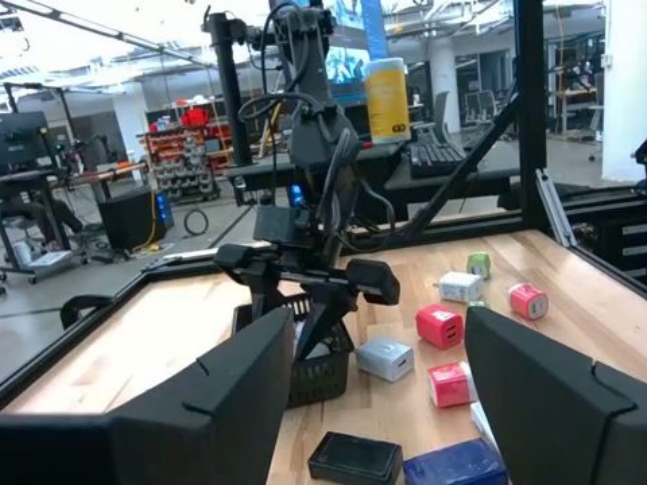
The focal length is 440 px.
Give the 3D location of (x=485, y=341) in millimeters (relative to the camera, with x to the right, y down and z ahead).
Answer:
(35, 21, 92)

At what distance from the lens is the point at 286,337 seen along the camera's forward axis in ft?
0.304

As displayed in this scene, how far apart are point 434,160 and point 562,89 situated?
3.978 m

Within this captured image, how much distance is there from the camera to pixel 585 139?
422.1cm

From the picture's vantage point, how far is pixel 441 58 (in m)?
4.004

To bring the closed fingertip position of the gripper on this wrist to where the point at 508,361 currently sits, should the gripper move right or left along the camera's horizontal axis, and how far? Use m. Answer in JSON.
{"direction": "right", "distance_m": 0.021}

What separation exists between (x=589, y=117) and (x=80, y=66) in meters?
5.037

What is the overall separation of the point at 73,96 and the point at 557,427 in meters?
5.270

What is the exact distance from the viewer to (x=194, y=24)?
14.518ft

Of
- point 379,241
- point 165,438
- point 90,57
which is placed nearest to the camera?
point 165,438

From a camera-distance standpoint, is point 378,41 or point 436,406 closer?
point 436,406

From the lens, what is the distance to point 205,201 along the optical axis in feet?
15.585

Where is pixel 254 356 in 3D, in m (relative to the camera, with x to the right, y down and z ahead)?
(-0.012, 0.020, 0.076)

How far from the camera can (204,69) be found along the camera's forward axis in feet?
15.065

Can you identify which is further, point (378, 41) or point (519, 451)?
point (378, 41)

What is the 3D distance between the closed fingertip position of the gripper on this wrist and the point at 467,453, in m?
0.242

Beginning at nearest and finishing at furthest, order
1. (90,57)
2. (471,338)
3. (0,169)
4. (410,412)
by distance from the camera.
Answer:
(471,338), (410,412), (0,169), (90,57)

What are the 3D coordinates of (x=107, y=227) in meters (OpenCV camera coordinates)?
(-1.747, -0.124, 3.592)

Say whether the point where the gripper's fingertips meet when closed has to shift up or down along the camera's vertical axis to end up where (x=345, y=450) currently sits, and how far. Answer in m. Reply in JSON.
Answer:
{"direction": "down", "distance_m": 0.134}

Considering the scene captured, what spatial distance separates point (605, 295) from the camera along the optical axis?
491mm

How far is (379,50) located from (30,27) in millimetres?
4426

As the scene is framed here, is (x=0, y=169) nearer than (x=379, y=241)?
No

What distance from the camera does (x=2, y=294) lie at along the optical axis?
3.284 m

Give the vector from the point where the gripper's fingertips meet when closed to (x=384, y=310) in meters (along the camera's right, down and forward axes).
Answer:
(0.064, 0.067, 0.444)

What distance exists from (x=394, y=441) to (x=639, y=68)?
3.723 metres

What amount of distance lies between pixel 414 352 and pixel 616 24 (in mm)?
3725

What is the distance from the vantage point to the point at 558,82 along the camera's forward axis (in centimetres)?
410.6
